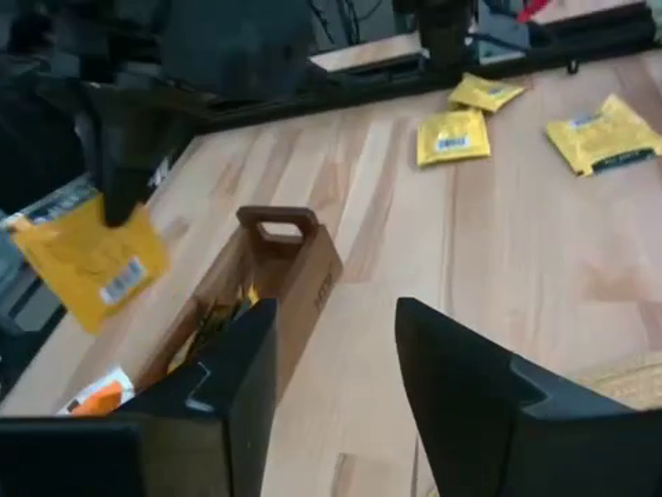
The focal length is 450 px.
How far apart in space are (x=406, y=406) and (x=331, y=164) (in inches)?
11.25

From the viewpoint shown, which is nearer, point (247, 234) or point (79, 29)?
point (79, 29)

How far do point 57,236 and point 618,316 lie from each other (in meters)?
0.309

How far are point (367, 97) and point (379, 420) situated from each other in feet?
1.319

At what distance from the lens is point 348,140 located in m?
0.508

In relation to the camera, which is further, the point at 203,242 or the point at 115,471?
the point at 203,242

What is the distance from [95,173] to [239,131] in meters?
0.416

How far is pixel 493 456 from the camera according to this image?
0.067m

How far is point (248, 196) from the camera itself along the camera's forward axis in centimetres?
49.0

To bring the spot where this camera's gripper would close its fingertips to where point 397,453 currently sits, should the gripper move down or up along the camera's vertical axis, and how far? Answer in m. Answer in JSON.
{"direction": "down", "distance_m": 0.096}

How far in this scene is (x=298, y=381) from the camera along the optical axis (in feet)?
0.999

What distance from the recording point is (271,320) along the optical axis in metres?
0.090

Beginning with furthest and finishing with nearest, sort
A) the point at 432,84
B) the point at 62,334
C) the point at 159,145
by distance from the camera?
the point at 432,84 > the point at 62,334 > the point at 159,145

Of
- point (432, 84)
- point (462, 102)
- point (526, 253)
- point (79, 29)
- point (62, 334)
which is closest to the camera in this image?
point (79, 29)

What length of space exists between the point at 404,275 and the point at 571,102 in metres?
0.243

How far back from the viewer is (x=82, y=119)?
0.694 ft

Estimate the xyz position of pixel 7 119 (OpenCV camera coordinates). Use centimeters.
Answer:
(-191.6, -76.5, 250.5)

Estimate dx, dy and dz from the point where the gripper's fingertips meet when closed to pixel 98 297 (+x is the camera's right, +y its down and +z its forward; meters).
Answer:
(-0.125, 0.008, 0.117)

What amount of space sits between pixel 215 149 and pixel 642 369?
0.517 m

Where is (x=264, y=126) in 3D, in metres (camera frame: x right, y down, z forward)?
(-0.092, -0.166, 0.604)

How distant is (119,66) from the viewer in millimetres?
200

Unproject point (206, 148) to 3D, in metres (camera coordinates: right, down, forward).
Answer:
(-0.174, -0.139, 0.613)

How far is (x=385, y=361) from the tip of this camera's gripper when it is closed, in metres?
0.197

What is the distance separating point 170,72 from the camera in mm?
166

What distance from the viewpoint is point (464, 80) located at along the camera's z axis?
0.479 meters

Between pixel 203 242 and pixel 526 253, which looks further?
pixel 203 242

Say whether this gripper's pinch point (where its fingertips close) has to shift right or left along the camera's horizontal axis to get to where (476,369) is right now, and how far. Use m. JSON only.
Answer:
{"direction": "right", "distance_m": 0.019}
